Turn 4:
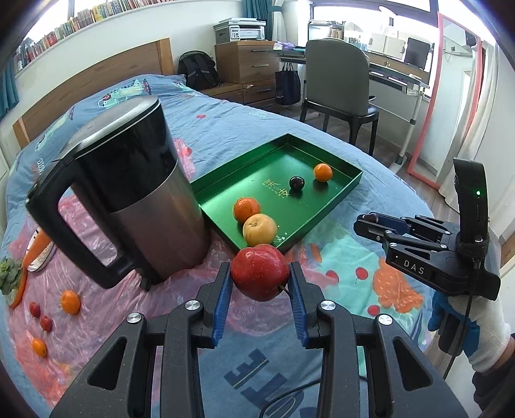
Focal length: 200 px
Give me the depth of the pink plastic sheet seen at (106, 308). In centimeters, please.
22.7 cm or so.
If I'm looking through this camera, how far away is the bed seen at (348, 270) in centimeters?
I'd say 26.9 cm.
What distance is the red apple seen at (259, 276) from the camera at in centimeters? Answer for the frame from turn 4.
Estimated at 10.0 cm.
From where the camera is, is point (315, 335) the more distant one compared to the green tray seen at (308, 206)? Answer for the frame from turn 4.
no
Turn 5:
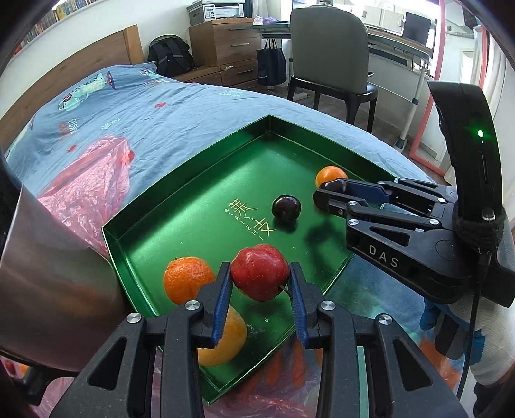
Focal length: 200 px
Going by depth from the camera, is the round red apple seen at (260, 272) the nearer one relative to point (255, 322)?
yes
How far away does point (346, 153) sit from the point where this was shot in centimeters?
23.7 cm, roughly.
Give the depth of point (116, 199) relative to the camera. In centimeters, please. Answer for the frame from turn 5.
Approximately 23.7 cm.
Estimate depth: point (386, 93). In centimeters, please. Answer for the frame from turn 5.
Looks like 99.6 cm.
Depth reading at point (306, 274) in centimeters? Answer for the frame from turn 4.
Roughly 25.5 cm.
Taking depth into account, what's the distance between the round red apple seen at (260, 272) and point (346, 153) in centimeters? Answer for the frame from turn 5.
About 21.4 cm apart.
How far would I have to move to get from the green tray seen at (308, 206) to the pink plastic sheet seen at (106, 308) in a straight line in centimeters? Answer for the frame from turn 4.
Looks like 40.2 cm.
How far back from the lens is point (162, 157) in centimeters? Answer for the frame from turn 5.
It's about 29.1 cm away.
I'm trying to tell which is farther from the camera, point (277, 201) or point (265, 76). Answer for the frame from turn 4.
Point (265, 76), it's more distant.
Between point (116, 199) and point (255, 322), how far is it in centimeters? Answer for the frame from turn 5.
My estimate is 25.1 cm.
